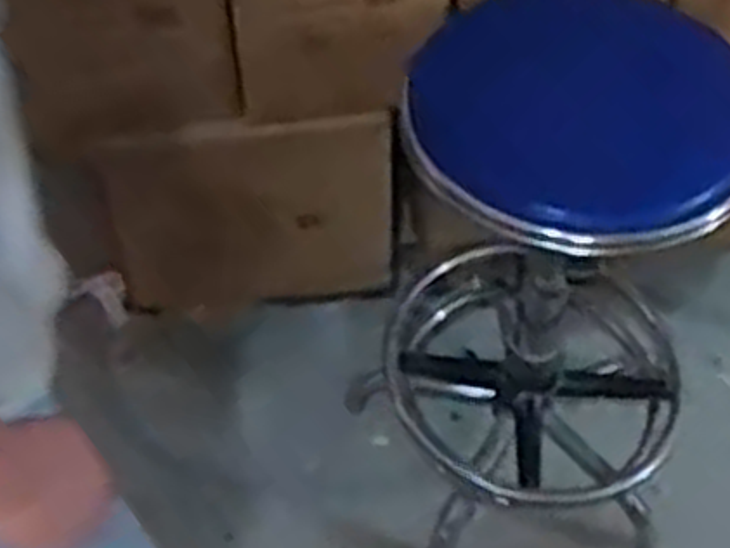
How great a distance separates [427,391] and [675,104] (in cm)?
49.7

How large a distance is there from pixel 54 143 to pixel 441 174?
16.09 inches

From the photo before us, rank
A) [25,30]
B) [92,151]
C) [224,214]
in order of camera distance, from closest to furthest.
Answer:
[25,30] < [92,151] < [224,214]

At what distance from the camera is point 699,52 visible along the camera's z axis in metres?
1.230

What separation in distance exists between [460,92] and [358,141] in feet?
0.778

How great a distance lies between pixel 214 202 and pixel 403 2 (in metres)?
0.315

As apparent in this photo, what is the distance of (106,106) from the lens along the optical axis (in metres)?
1.297

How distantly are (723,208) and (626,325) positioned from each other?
49.3cm

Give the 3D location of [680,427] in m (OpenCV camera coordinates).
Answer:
(0.357, 0.174, 1.532)

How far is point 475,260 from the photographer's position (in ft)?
5.562

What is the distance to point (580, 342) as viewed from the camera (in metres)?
1.636

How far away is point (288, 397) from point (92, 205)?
1.182 feet

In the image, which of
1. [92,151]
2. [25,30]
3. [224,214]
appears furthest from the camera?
[224,214]

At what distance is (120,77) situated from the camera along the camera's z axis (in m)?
1.283

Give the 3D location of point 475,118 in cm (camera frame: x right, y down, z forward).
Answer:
(10.1, -14.3, 120.3)

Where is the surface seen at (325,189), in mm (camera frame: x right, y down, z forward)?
(-45, -95, 1462)

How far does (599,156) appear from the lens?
1.211 meters

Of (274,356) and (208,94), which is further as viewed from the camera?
(274,356)

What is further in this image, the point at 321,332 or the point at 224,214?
the point at 321,332

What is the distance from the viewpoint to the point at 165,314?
5.486ft

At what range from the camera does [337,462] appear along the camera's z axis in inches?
61.72

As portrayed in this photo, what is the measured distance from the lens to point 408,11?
1.307 m
